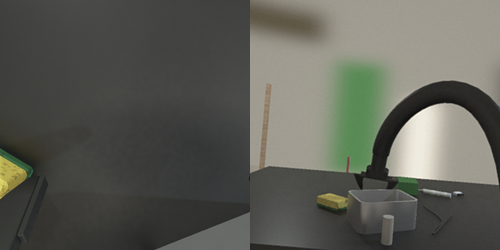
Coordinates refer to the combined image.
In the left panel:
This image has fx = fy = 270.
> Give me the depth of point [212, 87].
Maybe 14.3 centimeters.
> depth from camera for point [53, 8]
Maybe 15.0 centimeters.
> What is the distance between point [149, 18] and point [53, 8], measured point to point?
roughly 5.3 centimeters
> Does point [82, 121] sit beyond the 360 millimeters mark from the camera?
no
